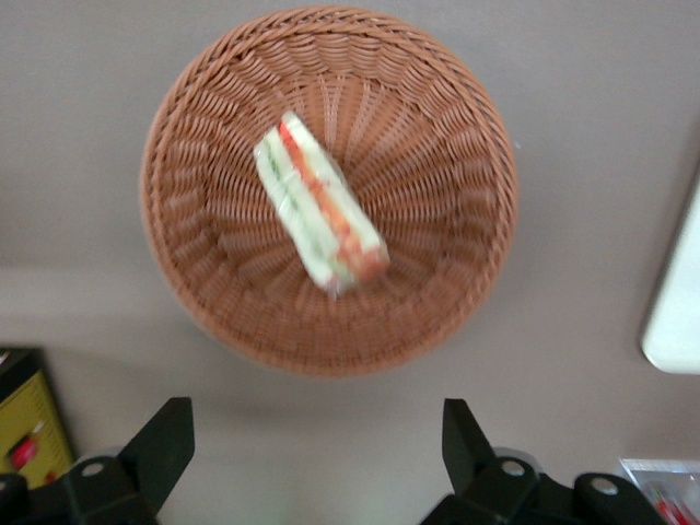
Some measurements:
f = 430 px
What side-to-side motion aligns the claw with the round reddish-brown wicker basket at (407, 120)?
Answer:
Approximately 2.3 in to the right.
In the direction the gripper is pointing, how far off is the round reddish-brown wicker basket at (407, 120)?
Answer:
8.2 in.
